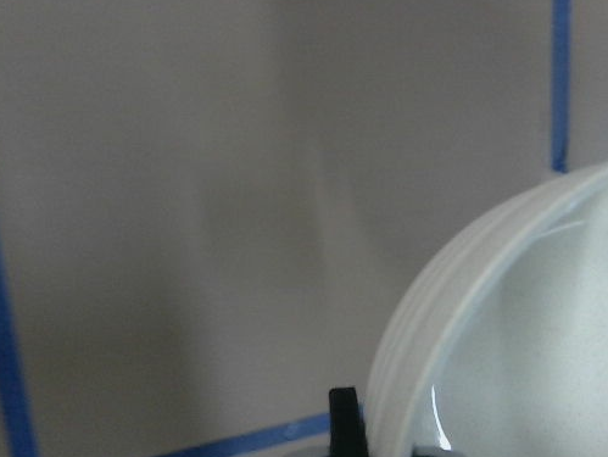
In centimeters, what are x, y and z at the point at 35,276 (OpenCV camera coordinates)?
(-9.7, 1.7, 20.7)

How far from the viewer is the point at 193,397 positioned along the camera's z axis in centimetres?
23.0

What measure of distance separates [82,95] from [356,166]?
4.16 inches

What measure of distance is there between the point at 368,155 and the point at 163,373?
119 millimetres

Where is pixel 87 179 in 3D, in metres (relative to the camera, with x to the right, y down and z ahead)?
(-0.078, -0.018, 0.205)

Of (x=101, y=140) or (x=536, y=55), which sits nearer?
(x=101, y=140)

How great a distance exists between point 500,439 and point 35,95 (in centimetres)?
20.2

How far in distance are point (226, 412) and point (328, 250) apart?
79mm

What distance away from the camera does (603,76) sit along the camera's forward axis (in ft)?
0.823

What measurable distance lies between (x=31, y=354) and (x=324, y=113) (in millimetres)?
142

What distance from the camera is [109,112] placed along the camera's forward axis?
20.3 cm

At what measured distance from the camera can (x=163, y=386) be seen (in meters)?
0.226

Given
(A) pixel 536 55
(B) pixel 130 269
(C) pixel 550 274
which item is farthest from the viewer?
(A) pixel 536 55

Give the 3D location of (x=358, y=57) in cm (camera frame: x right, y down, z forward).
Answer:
(2.2, -6.7, 22.2)

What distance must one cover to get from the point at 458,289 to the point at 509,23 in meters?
0.153

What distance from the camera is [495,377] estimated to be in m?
0.197

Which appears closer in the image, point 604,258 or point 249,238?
point 604,258

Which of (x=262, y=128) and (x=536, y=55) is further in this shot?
(x=536, y=55)

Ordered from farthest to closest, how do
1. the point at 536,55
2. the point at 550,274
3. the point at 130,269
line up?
the point at 536,55
the point at 130,269
the point at 550,274

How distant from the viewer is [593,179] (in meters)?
0.147

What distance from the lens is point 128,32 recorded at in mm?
200

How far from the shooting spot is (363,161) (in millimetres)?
230

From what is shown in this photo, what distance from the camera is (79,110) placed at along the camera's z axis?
0.659 feet
